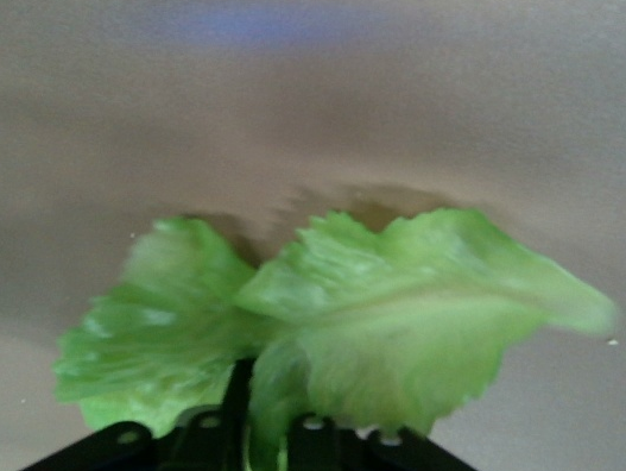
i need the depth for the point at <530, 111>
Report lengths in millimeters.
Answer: approx. 105 mm
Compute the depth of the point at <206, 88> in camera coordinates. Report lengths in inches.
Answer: approx. 4.3 in
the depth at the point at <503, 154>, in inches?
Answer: approx. 4.4 in
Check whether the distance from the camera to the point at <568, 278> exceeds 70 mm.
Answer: yes
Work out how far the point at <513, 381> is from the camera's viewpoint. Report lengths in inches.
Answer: approx. 6.0 in
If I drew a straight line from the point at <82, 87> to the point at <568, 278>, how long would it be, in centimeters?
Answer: approx. 13.8 cm
